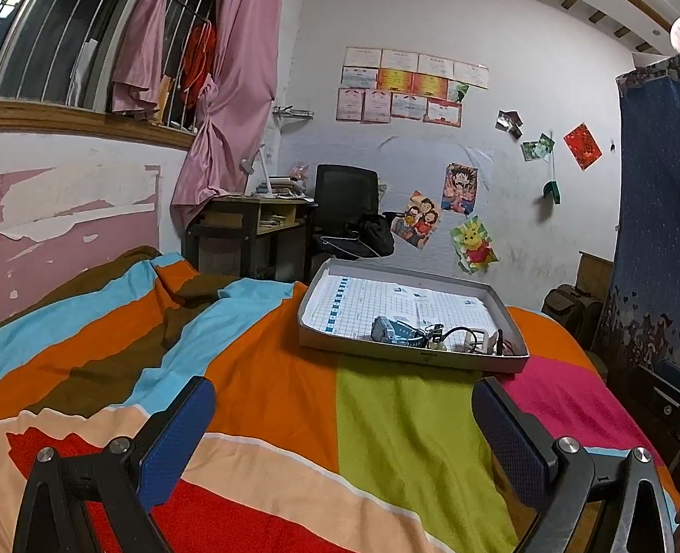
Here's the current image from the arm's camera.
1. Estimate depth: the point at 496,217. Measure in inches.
83.8 in
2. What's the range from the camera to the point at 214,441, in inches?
11.5 in
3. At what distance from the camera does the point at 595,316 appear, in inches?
42.9 in
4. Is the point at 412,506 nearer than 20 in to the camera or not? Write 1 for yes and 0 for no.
1
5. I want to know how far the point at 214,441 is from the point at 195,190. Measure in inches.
45.3 in
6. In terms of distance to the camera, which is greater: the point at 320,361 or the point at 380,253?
The point at 380,253
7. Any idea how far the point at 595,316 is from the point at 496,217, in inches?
48.0 in
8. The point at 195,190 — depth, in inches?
46.5 in
